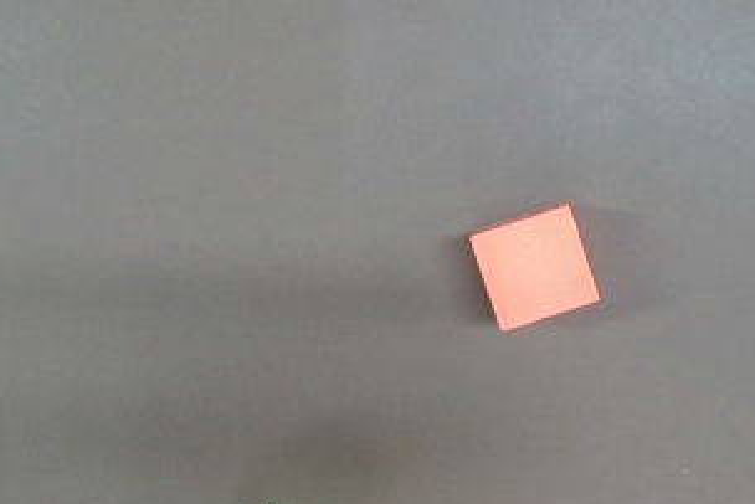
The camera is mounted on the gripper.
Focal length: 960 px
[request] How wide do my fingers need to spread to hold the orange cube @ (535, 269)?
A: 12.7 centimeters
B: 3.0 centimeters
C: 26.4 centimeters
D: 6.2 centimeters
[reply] D
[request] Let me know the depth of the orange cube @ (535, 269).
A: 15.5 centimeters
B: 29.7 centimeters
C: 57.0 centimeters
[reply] C
